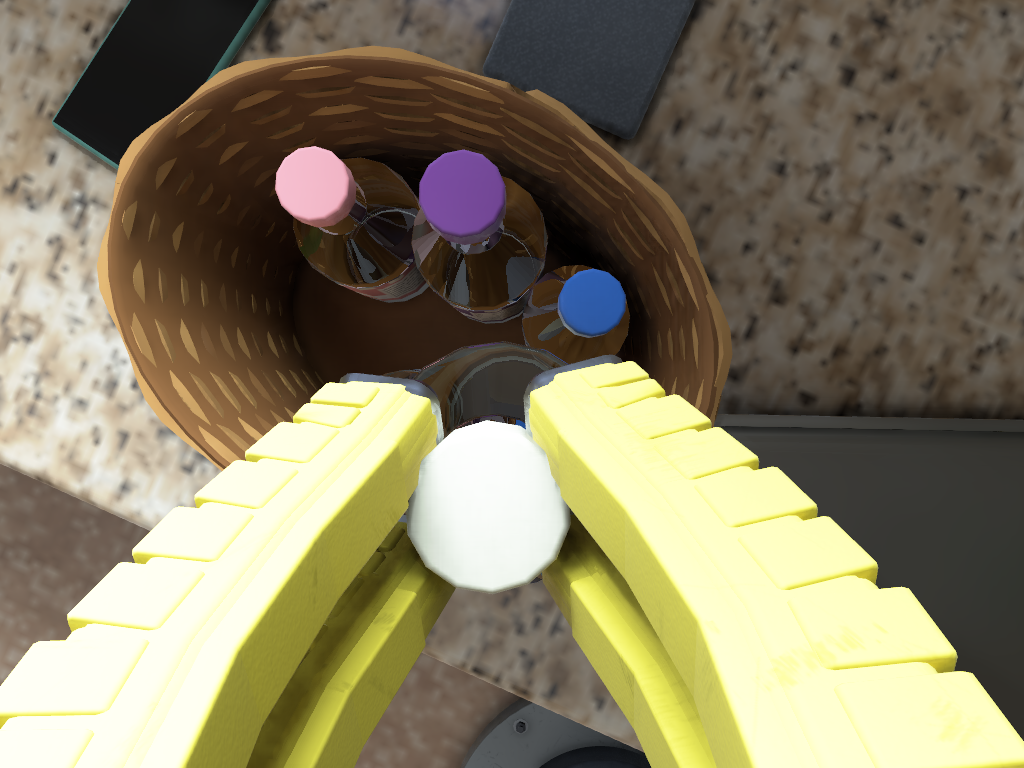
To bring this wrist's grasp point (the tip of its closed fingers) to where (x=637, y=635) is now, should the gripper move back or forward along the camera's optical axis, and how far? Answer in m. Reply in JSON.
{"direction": "back", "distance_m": 0.025}

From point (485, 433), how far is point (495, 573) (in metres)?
0.023

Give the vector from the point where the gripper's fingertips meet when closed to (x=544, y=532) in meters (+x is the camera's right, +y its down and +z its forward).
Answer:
(0.009, 0.006, -0.016)

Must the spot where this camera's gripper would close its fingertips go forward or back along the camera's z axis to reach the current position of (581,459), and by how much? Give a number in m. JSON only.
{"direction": "back", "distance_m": 0.033}

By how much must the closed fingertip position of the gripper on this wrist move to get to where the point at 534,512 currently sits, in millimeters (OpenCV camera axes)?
(8, 3, -16)

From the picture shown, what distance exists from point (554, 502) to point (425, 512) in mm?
22

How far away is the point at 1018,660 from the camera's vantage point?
1.548ft

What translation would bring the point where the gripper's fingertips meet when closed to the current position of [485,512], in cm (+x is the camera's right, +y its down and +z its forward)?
(0.0, 0.3, -1.6)

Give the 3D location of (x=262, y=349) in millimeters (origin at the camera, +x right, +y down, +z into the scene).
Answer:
(-134, -18, 417)

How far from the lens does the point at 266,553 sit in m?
0.097

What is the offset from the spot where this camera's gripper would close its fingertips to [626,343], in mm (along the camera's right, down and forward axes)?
(67, -41, 285)

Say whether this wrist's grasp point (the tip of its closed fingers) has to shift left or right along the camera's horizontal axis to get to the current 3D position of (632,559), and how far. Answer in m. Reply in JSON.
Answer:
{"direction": "right", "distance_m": 0.020}

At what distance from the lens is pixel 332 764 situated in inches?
4.33

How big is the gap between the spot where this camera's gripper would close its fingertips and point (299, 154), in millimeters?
193

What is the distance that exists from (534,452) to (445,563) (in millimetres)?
24

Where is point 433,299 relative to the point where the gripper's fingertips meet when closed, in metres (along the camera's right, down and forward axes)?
(-0.043, -0.069, 0.324)

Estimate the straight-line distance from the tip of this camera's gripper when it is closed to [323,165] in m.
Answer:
0.187

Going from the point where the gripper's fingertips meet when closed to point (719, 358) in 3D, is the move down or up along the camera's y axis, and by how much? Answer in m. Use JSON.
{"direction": "up", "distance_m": 0.028}

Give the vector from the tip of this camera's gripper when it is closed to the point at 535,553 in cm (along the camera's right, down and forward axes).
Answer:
(0.8, 1.0, -1.6)

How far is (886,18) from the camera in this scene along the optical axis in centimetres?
46.7
